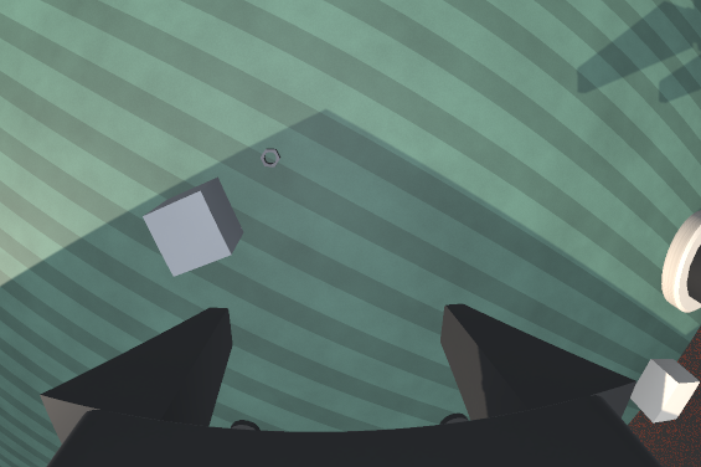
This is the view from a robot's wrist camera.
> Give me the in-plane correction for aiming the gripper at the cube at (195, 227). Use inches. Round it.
Left by 3 inches, up by 0 inches
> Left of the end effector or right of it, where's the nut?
Left
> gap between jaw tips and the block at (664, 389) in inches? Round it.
14 inches
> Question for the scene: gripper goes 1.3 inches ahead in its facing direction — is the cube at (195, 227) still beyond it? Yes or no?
Yes
